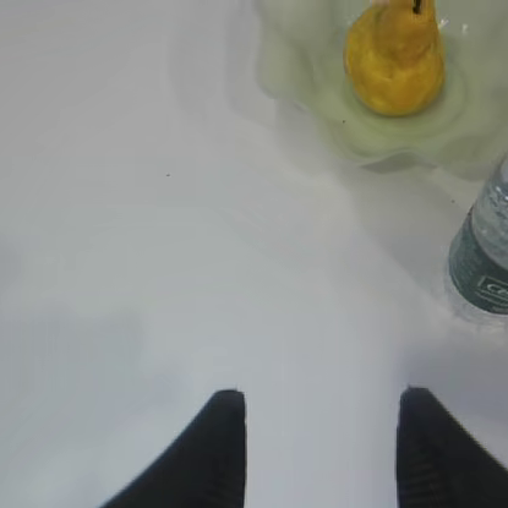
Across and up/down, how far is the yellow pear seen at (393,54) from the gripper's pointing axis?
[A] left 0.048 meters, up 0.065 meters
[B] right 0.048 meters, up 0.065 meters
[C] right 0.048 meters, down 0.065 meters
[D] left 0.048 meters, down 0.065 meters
[B]
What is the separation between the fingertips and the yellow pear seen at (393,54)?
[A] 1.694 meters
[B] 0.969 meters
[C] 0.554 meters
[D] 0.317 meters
[D]
